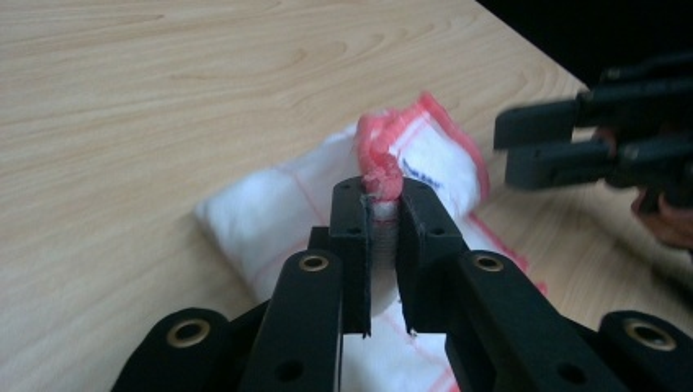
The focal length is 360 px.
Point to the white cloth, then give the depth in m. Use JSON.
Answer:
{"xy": [270, 213], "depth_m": 0.143}

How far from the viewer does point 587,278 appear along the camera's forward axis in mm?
221

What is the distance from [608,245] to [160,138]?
293 millimetres

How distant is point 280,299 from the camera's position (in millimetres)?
61

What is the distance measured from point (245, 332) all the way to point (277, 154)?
14.1cm

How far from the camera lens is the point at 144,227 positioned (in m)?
0.15

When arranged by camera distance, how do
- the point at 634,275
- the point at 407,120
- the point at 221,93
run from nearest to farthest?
the point at 407,120
the point at 221,93
the point at 634,275

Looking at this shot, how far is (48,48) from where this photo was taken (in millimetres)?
187

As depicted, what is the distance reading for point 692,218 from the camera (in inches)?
7.42

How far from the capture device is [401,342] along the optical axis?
0.13 metres

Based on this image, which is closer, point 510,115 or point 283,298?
point 283,298

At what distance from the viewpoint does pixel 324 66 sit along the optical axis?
261 mm

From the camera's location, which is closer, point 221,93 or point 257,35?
point 221,93

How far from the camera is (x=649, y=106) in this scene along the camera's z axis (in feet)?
0.58

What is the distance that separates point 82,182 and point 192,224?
49mm

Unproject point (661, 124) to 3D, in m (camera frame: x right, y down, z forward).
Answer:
(0.161, -0.037, 0.180)

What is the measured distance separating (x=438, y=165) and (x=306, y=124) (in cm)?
8.8

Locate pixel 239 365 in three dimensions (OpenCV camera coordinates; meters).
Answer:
(-0.018, 0.029, 0.061)
